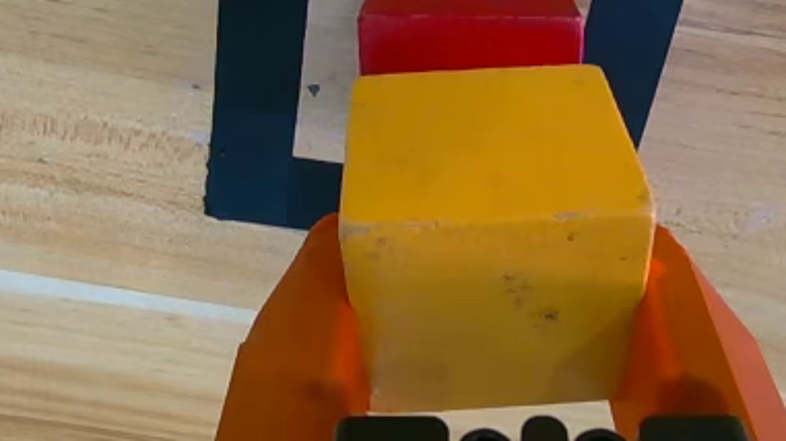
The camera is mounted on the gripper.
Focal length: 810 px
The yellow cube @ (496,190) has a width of 4.2cm.
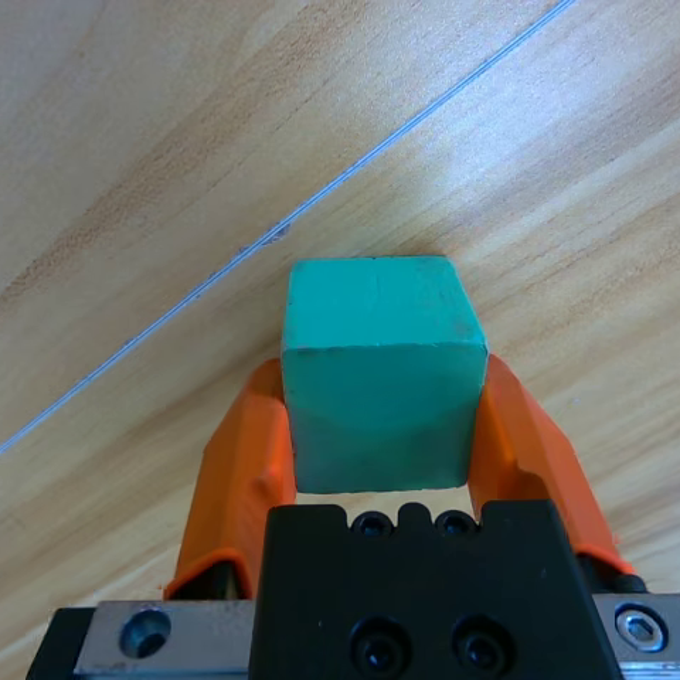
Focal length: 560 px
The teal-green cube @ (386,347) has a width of 3.9cm.
